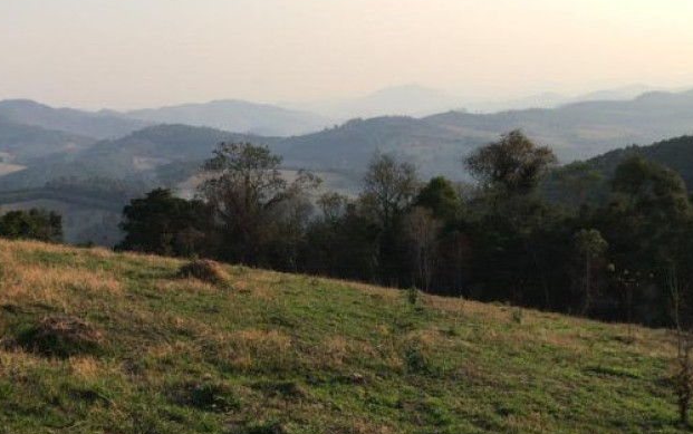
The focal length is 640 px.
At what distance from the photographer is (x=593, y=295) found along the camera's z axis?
3715cm

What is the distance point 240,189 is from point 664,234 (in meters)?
29.5

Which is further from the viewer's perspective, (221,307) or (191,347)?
(221,307)

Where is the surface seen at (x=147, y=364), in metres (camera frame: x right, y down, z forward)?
(-3.06, 2.27, 9.92)

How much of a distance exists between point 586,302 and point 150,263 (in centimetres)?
2395

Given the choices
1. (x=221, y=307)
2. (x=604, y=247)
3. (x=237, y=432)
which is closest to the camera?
(x=237, y=432)

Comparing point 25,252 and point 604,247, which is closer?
point 25,252

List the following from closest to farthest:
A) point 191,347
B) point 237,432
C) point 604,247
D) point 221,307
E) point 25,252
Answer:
point 237,432 → point 191,347 → point 221,307 → point 25,252 → point 604,247

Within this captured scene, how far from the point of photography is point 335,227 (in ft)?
175

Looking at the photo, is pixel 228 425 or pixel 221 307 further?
pixel 221 307

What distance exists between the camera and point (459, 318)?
18231mm

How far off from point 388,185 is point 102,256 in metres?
34.4

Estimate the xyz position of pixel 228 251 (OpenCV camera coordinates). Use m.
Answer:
(-8.99, 2.64, 49.06)

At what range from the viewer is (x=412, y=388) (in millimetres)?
10501

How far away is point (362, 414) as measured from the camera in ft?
29.6

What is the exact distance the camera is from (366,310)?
17.1m

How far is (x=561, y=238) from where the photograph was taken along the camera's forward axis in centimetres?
4262

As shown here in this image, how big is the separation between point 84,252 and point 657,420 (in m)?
17.4

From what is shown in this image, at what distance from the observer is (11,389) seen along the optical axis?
7728 mm

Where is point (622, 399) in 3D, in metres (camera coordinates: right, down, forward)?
(4.99, 3.32, 11.61)

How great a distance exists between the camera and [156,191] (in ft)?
176

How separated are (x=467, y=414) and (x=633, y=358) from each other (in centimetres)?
799

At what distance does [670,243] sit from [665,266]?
2.08m
